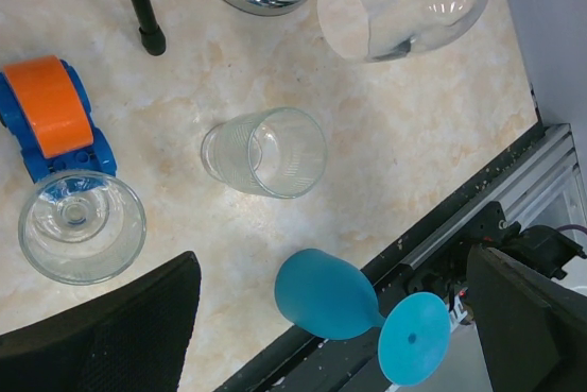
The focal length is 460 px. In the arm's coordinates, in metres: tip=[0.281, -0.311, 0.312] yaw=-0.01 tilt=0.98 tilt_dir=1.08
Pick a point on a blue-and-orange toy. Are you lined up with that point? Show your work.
Blue-and-orange toy: at (36, 90)
Spot straight below the gripper: (145, 208)
Error right in the image ≈ -0.078 m
Error up in the image ≈ 0.080 m
Image right, in the arm's axes = (cos(yaw), sin(yaw)) = (cos(-0.01), sin(-0.01)) = (1.000, -0.010)
Image up, in the arm's axes = (-sin(yaw), cos(yaw)) = (0.010, 1.000)
Move = error right · image right + error up · image up = -0.078 · (1.000, -0.010) + 0.080 · (0.010, 1.000) = (-0.077, 0.081) m
Target = tip + move = (0.281, -0.311) + (-0.077, 0.081) = (0.204, -0.230) m
Length of the move = √((-0.077)² + 0.081²) = 0.112 m
Lined up (within 0.02 m)? 0.112 ≥ 0.02, so no
